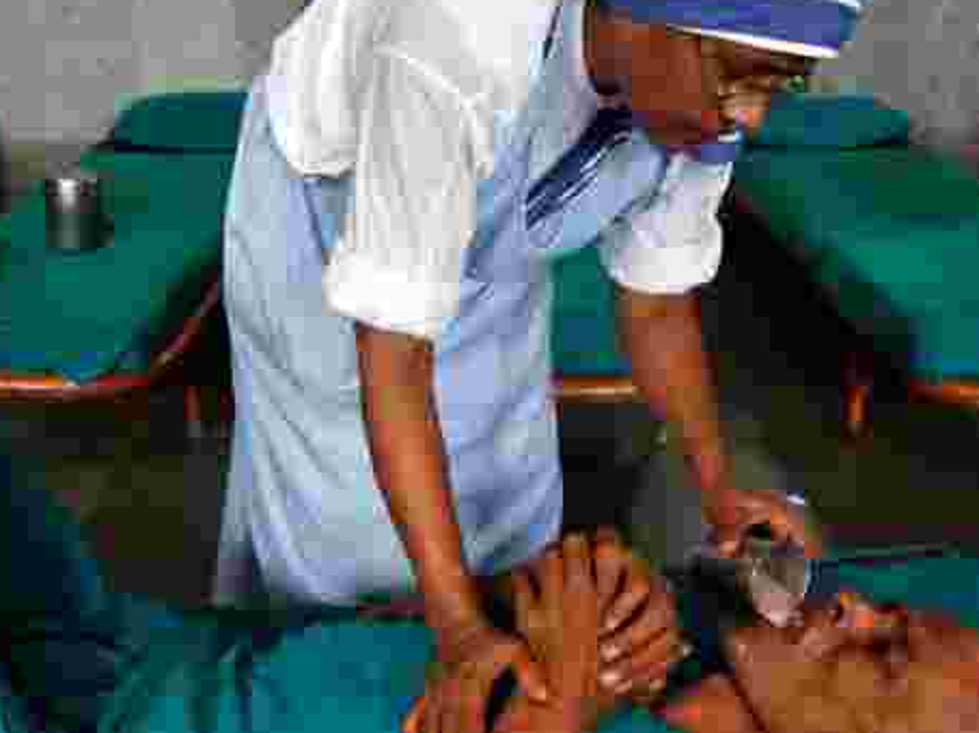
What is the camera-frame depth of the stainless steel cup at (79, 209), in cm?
284.4
